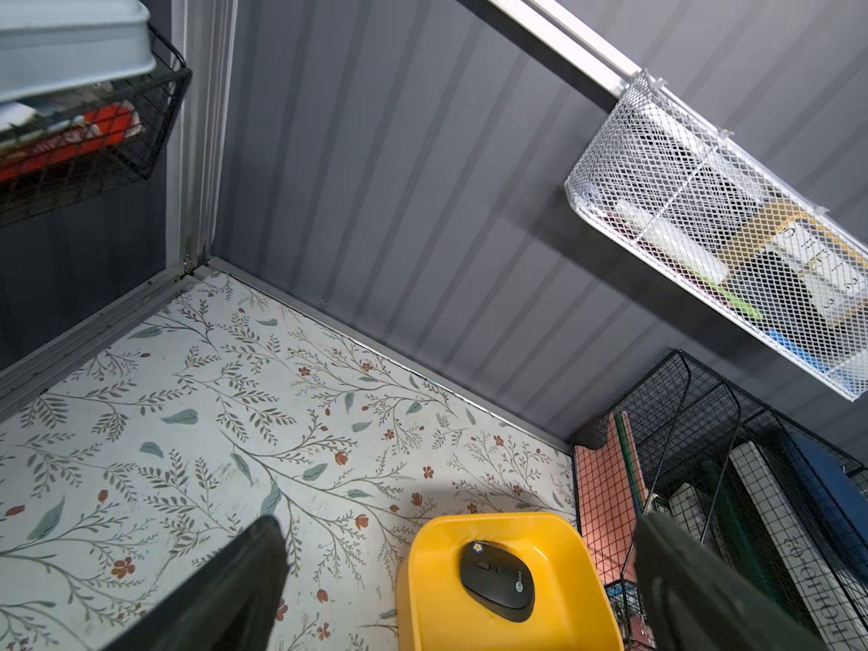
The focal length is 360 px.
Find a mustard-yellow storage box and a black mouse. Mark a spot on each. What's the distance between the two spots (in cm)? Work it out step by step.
Mustard-yellow storage box: pixel (443, 592), depth ~ 39.8 cm
Black mouse: pixel (496, 581), depth ~ 40.9 cm
Difference across the image ~ 6.0 cm
Depth difference = 40.9 - 39.8 = 1.1 cm
Total distance = sqrt(difference across the image**2 + depth difference**2) = sqrt(6.0**2 + 1.1**2) = 6.1 cm
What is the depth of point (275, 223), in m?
0.548
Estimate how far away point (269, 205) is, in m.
0.533
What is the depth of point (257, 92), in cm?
45.3
